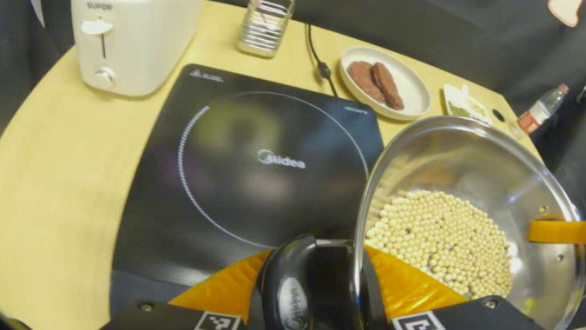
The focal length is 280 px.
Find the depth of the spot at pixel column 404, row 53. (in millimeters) 694
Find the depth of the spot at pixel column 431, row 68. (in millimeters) 711
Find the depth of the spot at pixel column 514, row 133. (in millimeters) 642
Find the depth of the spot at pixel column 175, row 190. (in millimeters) 252
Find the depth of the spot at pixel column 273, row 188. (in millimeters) 287
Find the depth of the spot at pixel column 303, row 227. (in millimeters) 272
